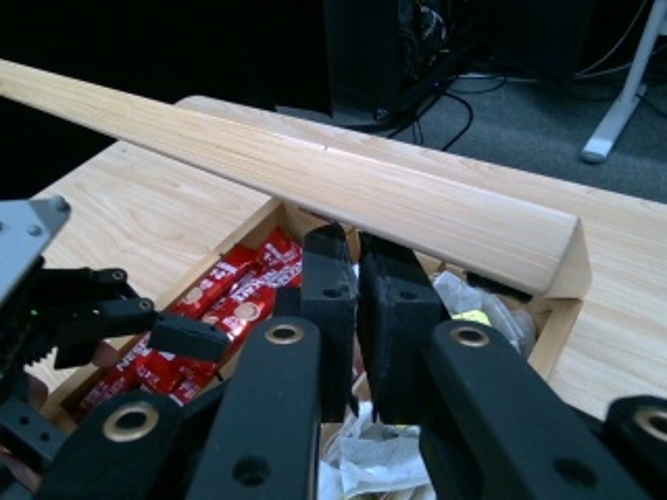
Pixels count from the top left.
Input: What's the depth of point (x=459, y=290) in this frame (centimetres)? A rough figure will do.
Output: Seen from the camera, point (x=459, y=290) lies at a depth of 28 cm.
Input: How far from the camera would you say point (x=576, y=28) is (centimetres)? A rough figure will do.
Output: Seen from the camera, point (x=576, y=28) lies at a depth of 136 cm.
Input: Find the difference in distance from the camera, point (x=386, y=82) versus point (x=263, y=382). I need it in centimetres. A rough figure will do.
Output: Subtracting the depth of point (x=263, y=382) from that of point (x=386, y=82) gives 153 cm.
